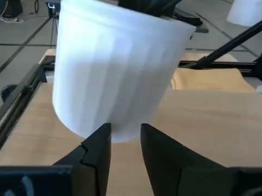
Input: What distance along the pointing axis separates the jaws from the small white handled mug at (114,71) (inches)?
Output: 0.2
